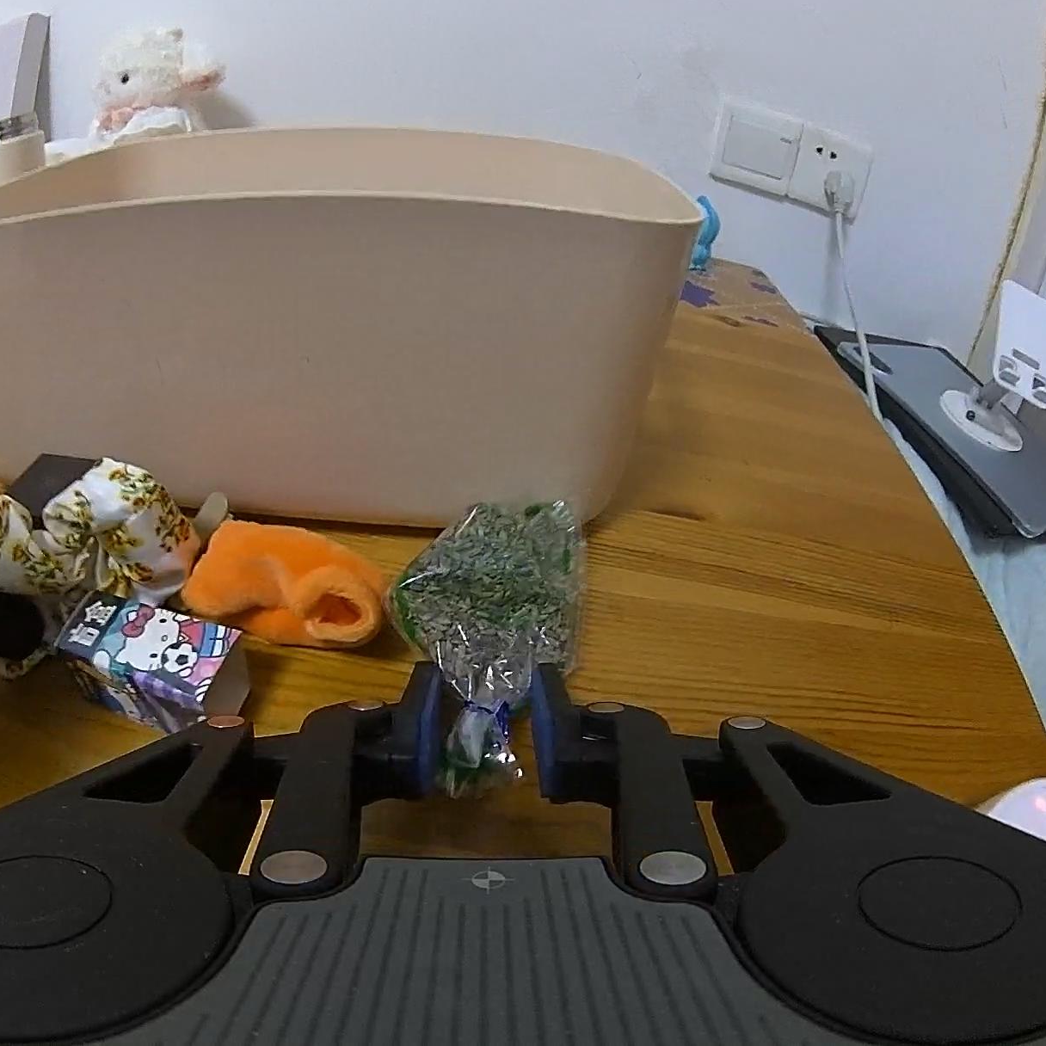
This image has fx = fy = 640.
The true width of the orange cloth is 1.3 inches.
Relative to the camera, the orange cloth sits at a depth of 6.6 inches.
